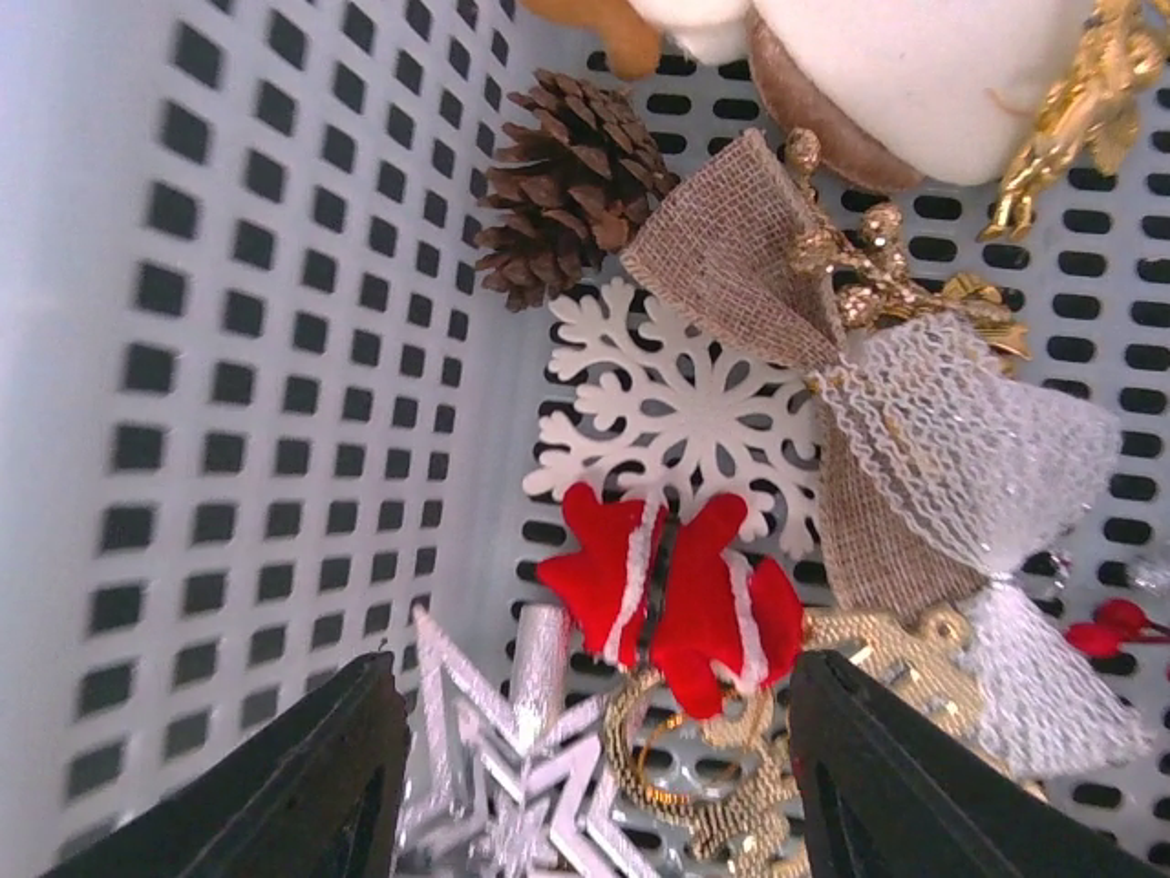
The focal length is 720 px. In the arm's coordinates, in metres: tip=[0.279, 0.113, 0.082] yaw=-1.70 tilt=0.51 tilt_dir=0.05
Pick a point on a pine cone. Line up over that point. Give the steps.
Pine cone: pixel (569, 183)
Spot straight below the gripper: (623, 610)
Offset right in the image ≈ -0.008 m
Offset up in the image ≈ 0.086 m
Image right, in the arm's axes = (cos(yaw), sin(yaw)) = (cos(-1.70), sin(-1.70)) = (-0.129, -0.992)
Image up, in the arm's axes = (-sin(yaw), cos(yaw)) = (0.992, -0.129)
Move = offset right * image right + offset up * image up = -0.008 * (-0.129, -0.992) + 0.086 * (0.992, -0.129) = (0.086, -0.003) m
Goal = tip + move = (0.279, 0.113) + (0.086, -0.003) = (0.365, 0.110) m
Distance to move = sqrt(0.086^2 + (-0.003)^2) = 0.086 m
Lined up to begin with (within 0.02 m)? 0.086 >= 0.02, so no
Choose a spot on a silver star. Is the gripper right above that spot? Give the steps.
Silver star: pixel (503, 778)
Spot straight below the gripper: (623, 610)
Offset right in the image ≈ -0.023 m
Offset up in the image ≈ -0.031 m
Image right, in the arm's axes = (cos(yaw), sin(yaw)) = (cos(-1.70), sin(-1.70)) = (-0.129, -0.992)
Image up, in the arm's axes = (-sin(yaw), cos(yaw)) = (0.992, -0.129)
Move = offset right * image right + offset up * image up = -0.023 * (-0.129, -0.992) + (-0.031) * (0.992, -0.129) = (-0.028, 0.027) m
Goal = tip + move = (0.279, 0.113) + (-0.028, 0.027) = (0.251, 0.140) m
Distance to move = sqrt((-0.028)^2 + 0.027^2) = 0.039 m
Lined up (within 0.02 m)? 0.039 >= 0.02, so no
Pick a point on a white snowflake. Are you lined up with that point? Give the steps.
White snowflake: pixel (686, 412)
Spot straight below the gripper: (623, 610)
Offset right in the image ≈ 0.015 m
Offset up in the image ≈ 0.043 m
Image right, in the arm's axes = (cos(yaw), sin(yaw)) = (cos(-1.70), sin(-1.70)) = (-0.129, -0.992)
Image up, in the arm's axes = (-sin(yaw), cos(yaw)) = (0.992, -0.129)
Move = offset right * image right + offset up * image up = 0.015 * (-0.129, -0.992) + 0.043 * (0.992, -0.129) = (0.041, -0.020) m
Goal = tip + move = (0.279, 0.113) + (0.041, -0.020) = (0.320, 0.093) m
Distance to move = sqrt(0.041^2 + (-0.020)^2) = 0.046 m
Lined up (within 0.02 m)? 0.046 >= 0.02, so no
